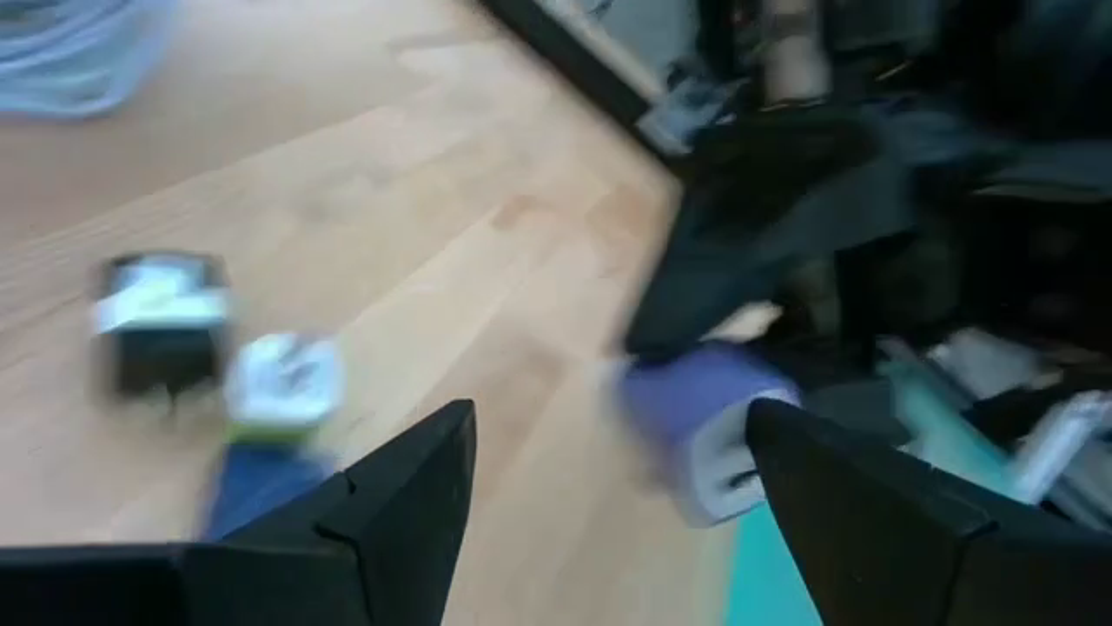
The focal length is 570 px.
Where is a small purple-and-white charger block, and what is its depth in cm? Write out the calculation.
Position in the image: (688, 397)
Edge pixels: (657, 457), (788, 379)
Span in the image = √((788 − 657)² + (457 − 379)²) = 152 px
Real span ≈ 3.2 cm
Distance = focal length × real span / span in the image = 570 × 3.2 / 152 = 12.0 cm
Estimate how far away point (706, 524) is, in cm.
11.7
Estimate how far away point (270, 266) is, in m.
0.243
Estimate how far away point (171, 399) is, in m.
0.185
